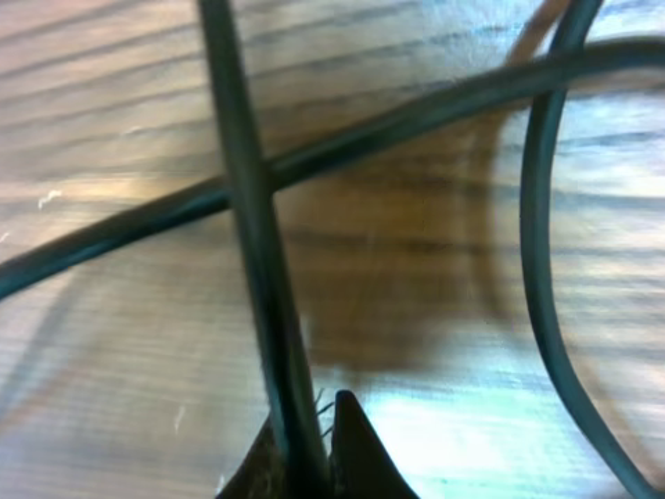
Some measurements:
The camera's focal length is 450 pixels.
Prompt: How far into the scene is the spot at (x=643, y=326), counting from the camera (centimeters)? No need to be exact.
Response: 9 cm.

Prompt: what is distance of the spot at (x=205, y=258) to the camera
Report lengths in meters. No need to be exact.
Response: 0.11 m.

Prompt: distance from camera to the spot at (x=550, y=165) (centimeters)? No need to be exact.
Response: 9 cm.

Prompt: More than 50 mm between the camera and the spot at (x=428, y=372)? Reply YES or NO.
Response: YES.

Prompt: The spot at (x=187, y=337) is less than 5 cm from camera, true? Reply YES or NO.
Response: NO.

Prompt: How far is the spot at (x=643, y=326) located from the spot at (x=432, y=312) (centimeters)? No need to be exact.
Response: 4 cm.

